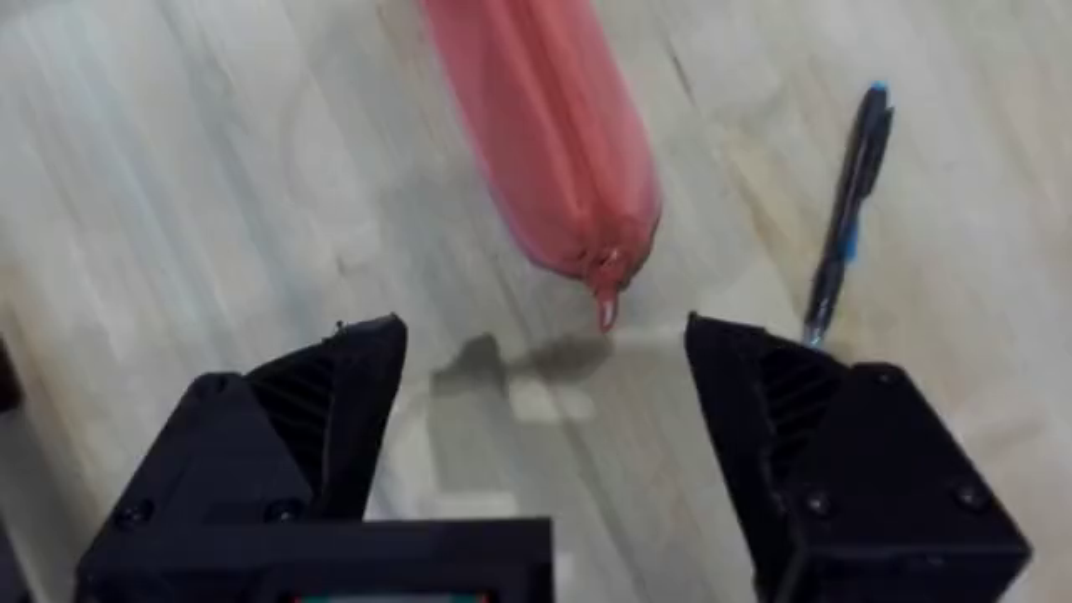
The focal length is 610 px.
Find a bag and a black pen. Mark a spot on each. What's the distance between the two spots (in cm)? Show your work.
Bag: at (556, 128), depth ≈ 24.7 cm
Black pen: at (868, 136), depth ≈ 31.1 cm
Difference in the image plane ≈ 16.0 cm
Depth difference = 31.1 - 24.7 = 6.4 cm
Straight-line distance = sqrt(difference in the image plane^2 + depth difference^2) = sqrt(16.0^2 + 6.4^2) = 17.2 cm
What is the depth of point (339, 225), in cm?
33.6
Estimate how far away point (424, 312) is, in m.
0.332
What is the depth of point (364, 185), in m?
0.336
